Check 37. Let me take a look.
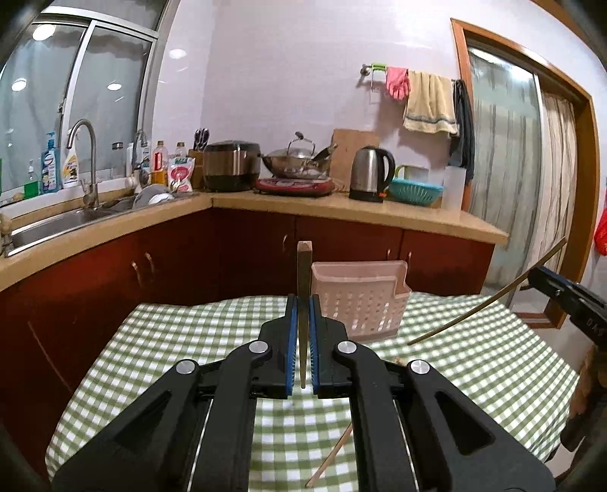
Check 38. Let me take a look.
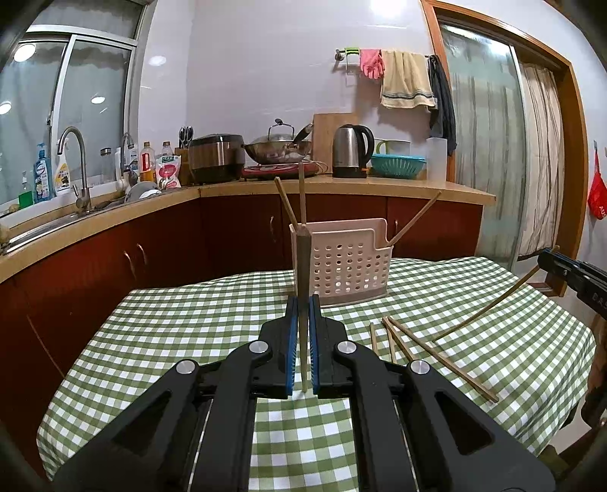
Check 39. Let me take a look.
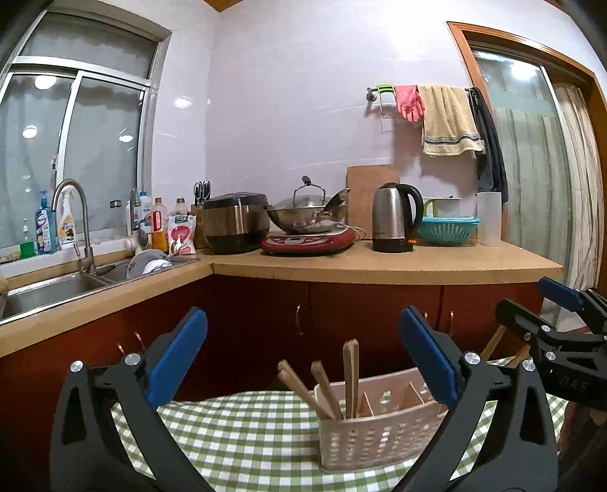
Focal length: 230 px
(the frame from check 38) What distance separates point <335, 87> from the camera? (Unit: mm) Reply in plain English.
Point <335, 87> is at a depth of 1104mm.

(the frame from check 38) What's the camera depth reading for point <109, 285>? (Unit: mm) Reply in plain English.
The image puts point <109, 285> at a depth of 469mm.

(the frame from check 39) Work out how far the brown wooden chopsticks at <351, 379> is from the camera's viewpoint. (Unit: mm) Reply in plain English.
The brown wooden chopsticks at <351, 379> lie at roughly 160mm from the camera.

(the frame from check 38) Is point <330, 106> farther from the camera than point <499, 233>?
No

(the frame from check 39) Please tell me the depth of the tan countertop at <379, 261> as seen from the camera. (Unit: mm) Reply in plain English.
From the lens, the tan countertop at <379, 261> is about 634mm away.

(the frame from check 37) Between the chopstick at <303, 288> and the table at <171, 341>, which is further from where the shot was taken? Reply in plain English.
From the camera's viewpoint, the farther of the table at <171, 341> and the chopstick at <303, 288> is the table.

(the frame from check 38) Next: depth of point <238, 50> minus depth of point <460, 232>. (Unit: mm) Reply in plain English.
The range offset of point <238, 50> beyond point <460, 232> is 429mm.

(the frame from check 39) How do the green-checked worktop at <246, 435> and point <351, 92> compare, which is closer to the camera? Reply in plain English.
Between the green-checked worktop at <246, 435> and point <351, 92>, the lens is nearest to the green-checked worktop at <246, 435>.

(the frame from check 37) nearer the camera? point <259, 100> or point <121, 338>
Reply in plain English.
Between point <259, 100> and point <121, 338>, the one more in the foreground is point <121, 338>.

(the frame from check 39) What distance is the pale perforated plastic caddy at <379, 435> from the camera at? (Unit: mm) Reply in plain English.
The pale perforated plastic caddy at <379, 435> is at a depth of 184mm.

